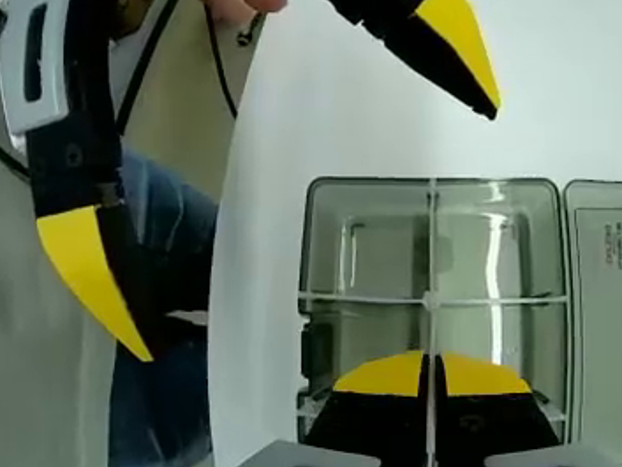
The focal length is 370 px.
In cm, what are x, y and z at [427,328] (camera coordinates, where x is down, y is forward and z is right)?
(5.2, 18.7, 5.9)

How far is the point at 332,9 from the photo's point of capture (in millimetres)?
258

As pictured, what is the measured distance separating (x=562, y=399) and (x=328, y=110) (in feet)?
0.705

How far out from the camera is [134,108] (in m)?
1.378

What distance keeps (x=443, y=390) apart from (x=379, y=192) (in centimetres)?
11.0

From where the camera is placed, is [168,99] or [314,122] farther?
[168,99]

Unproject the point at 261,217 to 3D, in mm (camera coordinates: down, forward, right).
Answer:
(-9, 233, -31)

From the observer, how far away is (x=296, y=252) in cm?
22.0

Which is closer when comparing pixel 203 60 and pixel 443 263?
pixel 443 263

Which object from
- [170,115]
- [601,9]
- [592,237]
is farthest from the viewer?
[170,115]

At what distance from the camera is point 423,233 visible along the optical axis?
19.8 centimetres

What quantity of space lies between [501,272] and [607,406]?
0.101 meters

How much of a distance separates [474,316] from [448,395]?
4.52 inches

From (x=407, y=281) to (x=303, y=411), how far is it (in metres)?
0.090

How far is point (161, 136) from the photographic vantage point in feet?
4.220

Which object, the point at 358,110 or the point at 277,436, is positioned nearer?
the point at 277,436

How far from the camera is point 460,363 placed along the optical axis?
0.314ft

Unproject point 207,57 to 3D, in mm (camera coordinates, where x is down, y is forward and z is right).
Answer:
(-675, 1343, -458)

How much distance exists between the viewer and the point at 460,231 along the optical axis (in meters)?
0.191

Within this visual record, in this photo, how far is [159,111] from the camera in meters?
1.326

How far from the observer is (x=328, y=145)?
0.752ft

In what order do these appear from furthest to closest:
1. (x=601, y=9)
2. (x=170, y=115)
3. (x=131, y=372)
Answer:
(x=170, y=115) > (x=131, y=372) > (x=601, y=9)

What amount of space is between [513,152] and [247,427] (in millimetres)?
234
